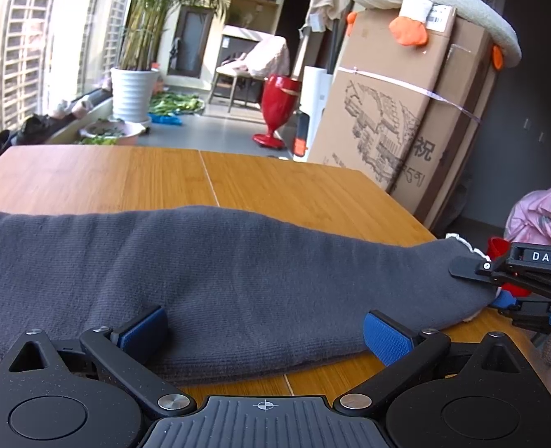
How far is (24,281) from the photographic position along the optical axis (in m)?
0.129

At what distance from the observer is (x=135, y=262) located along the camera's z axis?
0.525 feet

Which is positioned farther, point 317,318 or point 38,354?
point 317,318

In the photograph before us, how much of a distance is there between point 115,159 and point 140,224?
184mm

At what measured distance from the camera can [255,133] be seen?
8.061 ft

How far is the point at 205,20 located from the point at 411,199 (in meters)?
3.654

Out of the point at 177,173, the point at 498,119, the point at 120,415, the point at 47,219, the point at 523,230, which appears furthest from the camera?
the point at 498,119

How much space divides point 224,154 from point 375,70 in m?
0.505

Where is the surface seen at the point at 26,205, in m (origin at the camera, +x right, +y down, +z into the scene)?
(-0.216, -0.019, 0.204)

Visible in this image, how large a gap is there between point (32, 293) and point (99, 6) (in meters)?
2.862

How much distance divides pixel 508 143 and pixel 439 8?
181.4 centimetres

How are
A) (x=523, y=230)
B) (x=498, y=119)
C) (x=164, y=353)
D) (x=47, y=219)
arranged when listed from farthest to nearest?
1. (x=498, y=119)
2. (x=523, y=230)
3. (x=47, y=219)
4. (x=164, y=353)

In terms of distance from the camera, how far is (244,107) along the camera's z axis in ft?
10.417

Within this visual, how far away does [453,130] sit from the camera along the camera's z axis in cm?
54.6

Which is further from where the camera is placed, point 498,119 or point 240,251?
point 498,119

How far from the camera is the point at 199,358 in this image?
0.418ft

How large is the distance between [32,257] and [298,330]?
16.4 cm

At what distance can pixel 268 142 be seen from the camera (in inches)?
85.37

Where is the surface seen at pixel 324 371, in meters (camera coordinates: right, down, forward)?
(0.028, 0.082, 0.157)

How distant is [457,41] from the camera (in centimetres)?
46.1

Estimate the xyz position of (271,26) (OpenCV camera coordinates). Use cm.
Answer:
(-3.3, -259.2, 346.3)

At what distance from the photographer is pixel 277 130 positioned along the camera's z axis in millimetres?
2216
